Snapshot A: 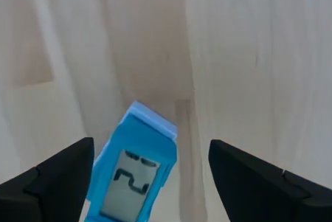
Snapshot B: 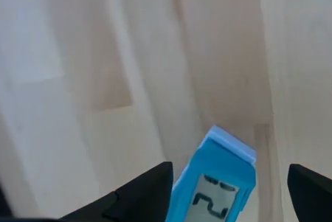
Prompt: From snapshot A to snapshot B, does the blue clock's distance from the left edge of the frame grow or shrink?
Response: grow

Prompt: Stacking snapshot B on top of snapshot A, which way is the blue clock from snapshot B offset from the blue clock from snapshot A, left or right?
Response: right

